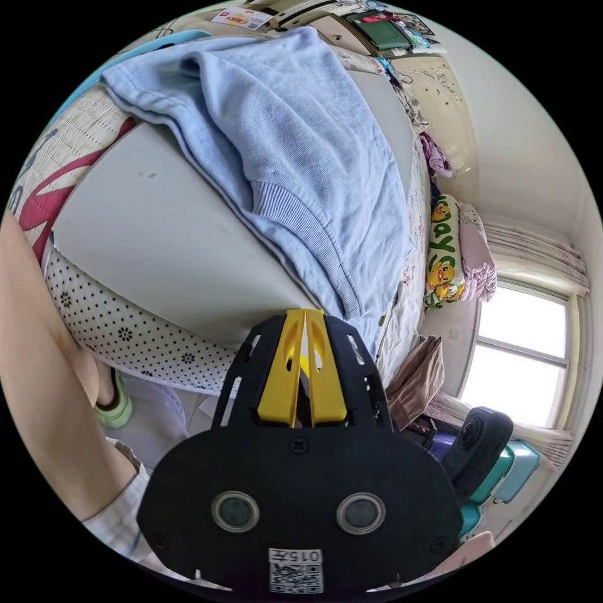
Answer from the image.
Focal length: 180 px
Input: Is the separation between point (401, 411) and the camera under 0.5 m? Write 1 for yes and 0 for no.
Output: 0
Input: Let me know the depth of point (431, 177). Use metres. Just the number.
Output: 1.190
Input: Tell me the distance from the viewpoint to point (163, 198). Use metres. Just the number.
Output: 0.078
Input: For this image, determine the depth of point (264, 235). Use metres. Just the number.
Output: 0.134
Input: In this picture, how far from the camera is point (273, 252)? Use metres. Just the number.
Output: 0.150
Input: How far away does point (151, 259) sit from the point where this was shot? Use metres. Just the number.
Output: 0.083
Input: Estimate how far point (431, 177) lies from point (401, 411) in the physical scene. Use metres. Just the number.
Output: 2.042
Input: Compute the norm of the vector from point (264, 235) to point (273, 252). Use metres. Just the number.
Output: 0.019
